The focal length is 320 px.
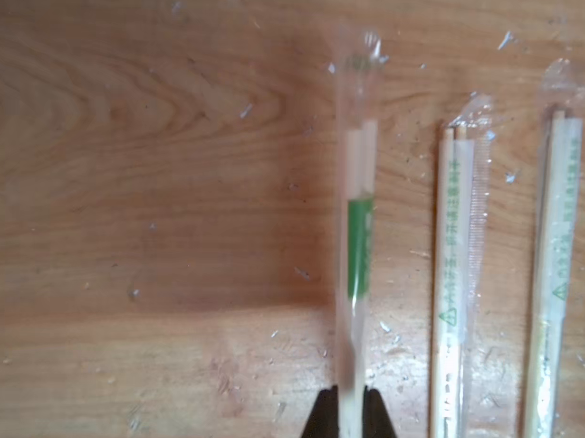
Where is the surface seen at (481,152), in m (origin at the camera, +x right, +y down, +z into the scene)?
(0.072, -0.024, 0.111)

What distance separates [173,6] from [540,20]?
127 millimetres

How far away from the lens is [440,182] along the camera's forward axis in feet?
0.365

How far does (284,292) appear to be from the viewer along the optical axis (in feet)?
0.405

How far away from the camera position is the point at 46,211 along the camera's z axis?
0.408 feet

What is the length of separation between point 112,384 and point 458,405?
13.8 cm

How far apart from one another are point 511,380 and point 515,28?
13.3 cm

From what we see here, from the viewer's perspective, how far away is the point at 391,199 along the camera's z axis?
11.6 centimetres

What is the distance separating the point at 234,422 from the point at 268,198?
8.6 centimetres

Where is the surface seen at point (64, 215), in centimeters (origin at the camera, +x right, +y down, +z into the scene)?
(-7.7, -0.1, 12.4)

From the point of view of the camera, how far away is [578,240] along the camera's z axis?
11.3 centimetres

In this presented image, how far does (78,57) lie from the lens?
116mm

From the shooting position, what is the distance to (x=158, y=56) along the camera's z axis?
11.4 centimetres

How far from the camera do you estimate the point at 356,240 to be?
11.8cm

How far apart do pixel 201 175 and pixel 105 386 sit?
0.084 meters

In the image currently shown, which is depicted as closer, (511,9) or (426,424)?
(511,9)

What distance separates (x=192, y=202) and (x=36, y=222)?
5.2 cm

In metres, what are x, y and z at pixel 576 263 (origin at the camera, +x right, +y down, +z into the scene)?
(0.118, 0.017, 0.115)

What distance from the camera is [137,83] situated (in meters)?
0.116
